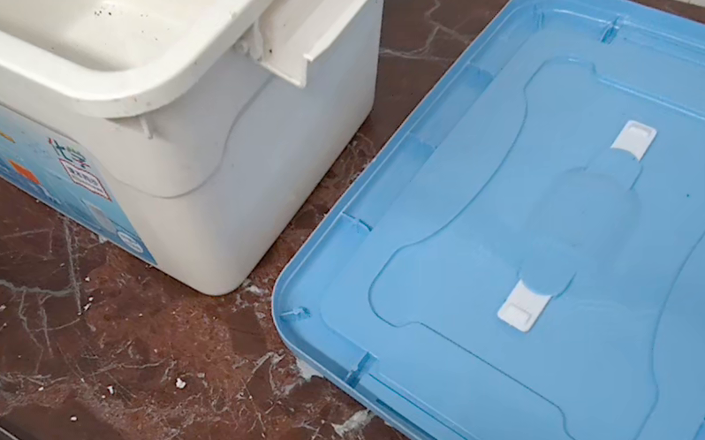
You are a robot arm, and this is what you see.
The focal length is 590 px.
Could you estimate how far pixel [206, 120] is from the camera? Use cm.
25.7 centimeters
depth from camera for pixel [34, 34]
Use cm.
49.2 centimeters
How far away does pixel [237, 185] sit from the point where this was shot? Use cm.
30.7 centimeters
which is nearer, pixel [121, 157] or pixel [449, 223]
pixel [121, 157]
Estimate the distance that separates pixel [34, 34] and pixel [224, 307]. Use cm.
29.3 centimeters
